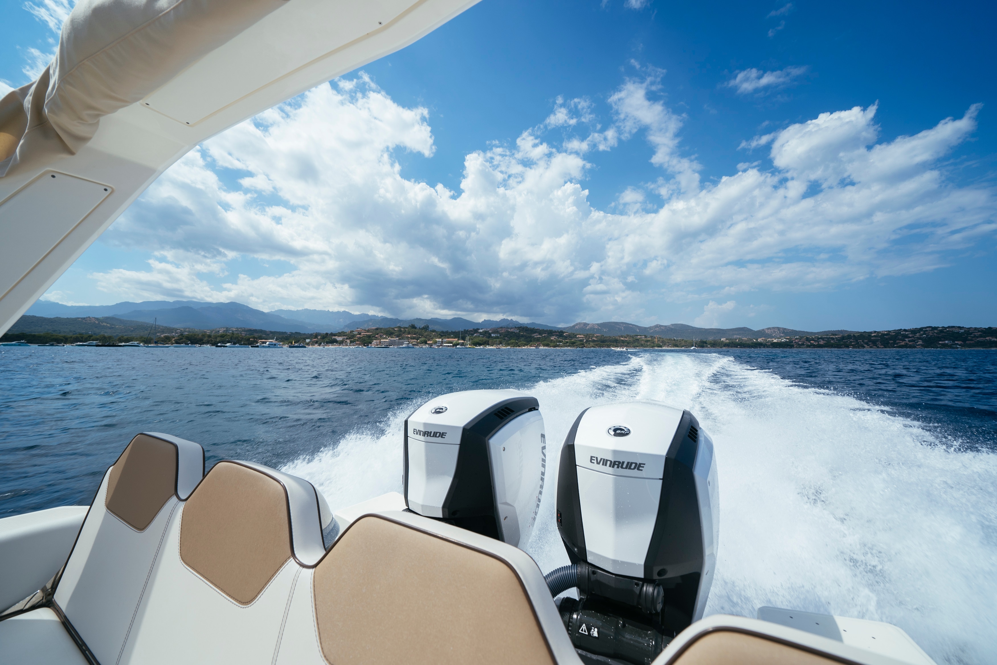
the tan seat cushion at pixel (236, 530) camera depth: 1.28 m
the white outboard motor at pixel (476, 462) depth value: 1.75 m
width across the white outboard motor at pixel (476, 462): 0.67 m
